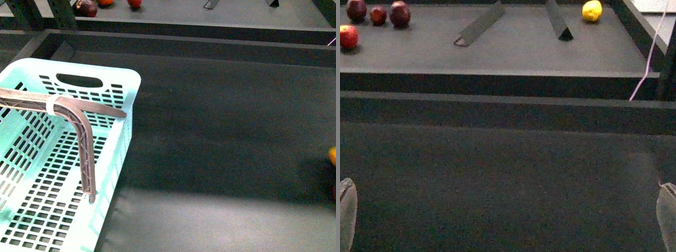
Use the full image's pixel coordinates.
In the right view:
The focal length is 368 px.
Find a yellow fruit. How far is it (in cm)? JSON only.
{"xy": [591, 10], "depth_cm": 133.6}
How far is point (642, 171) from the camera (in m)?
0.699
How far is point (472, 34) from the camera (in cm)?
124.6
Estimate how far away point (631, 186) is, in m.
0.667
